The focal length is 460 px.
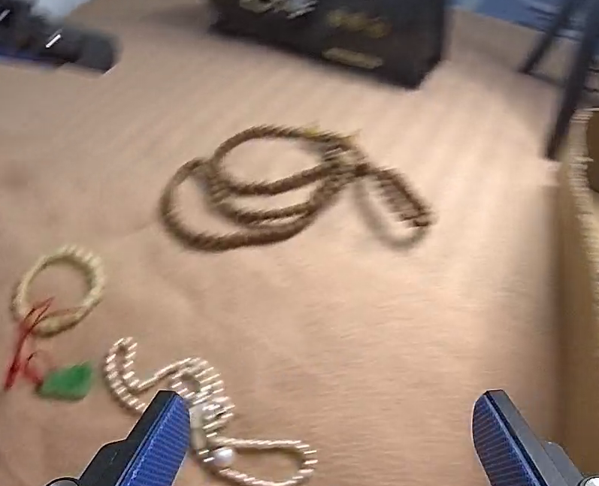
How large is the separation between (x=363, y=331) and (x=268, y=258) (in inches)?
2.54

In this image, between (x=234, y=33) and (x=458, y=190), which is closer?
(x=458, y=190)

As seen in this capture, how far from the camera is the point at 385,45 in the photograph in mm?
336

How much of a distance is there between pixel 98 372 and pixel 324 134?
202 millimetres

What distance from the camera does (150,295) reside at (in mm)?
233

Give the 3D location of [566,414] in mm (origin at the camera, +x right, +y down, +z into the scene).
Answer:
(119, 76, 172)

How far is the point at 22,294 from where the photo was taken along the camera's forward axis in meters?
0.235

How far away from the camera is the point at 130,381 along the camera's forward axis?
0.203 m

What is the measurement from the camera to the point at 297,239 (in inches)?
9.95

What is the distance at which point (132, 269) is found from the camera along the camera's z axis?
245mm

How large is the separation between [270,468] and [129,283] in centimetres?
12.4

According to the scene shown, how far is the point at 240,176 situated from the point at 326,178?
0.179 feet

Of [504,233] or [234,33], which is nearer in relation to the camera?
[504,233]

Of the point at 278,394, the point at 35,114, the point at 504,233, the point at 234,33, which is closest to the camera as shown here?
the point at 278,394

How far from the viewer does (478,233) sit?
25.2 cm

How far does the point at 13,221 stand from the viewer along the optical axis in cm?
27.5

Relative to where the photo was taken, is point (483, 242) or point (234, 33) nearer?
point (483, 242)

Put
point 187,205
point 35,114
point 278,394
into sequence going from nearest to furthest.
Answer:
point 278,394 → point 187,205 → point 35,114

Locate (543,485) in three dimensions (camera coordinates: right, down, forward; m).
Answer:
(0.044, 0.044, 0.067)

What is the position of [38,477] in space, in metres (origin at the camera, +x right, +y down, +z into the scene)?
(-0.126, 0.107, 0.172)

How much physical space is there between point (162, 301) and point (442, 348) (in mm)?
142

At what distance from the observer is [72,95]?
14.57 inches

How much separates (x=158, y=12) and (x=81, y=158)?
26.4 centimetres
